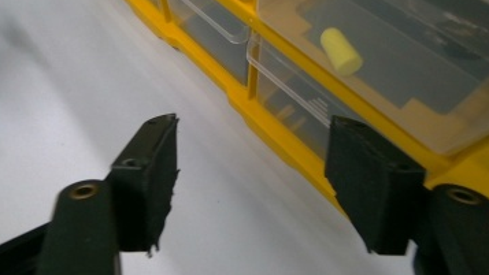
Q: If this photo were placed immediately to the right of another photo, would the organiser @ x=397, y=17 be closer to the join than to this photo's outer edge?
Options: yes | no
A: no
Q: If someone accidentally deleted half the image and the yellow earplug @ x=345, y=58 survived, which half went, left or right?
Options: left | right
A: left
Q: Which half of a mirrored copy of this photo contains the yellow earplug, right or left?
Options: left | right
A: left
